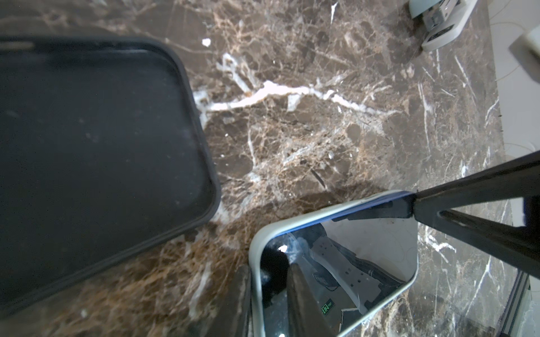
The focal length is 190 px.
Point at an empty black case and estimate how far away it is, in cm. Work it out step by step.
Location: (87, 161)
Edge pixels: (110, 38), (110, 266)
Apparent size = 266 - 38 = 228 px
Real size ≈ 8.2 cm
Depth = focal length * real size / apparent size = 190 * 8.2 / 228 = 6.8 cm
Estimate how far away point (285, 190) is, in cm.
11.2
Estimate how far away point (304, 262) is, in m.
0.108
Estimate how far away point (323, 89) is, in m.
0.130
